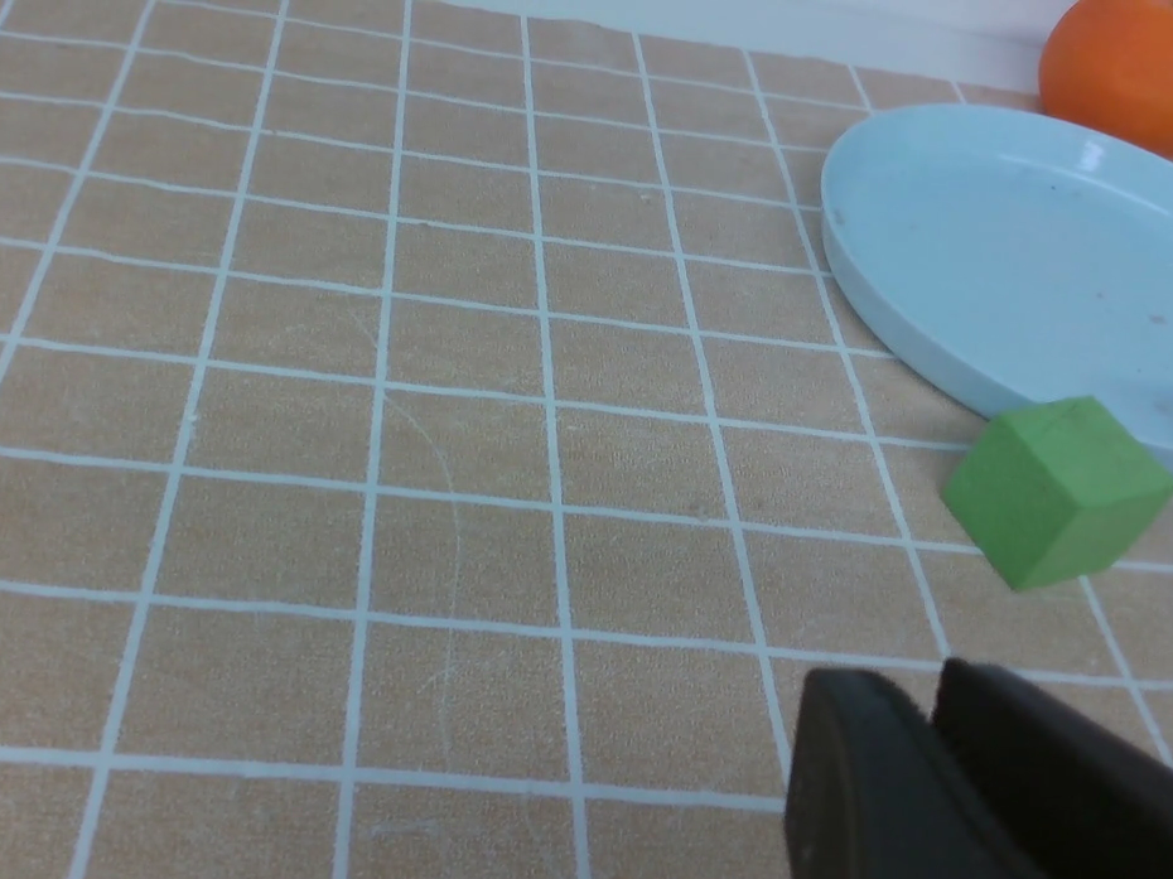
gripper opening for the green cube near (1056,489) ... 5 cm
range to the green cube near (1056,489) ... 28 cm
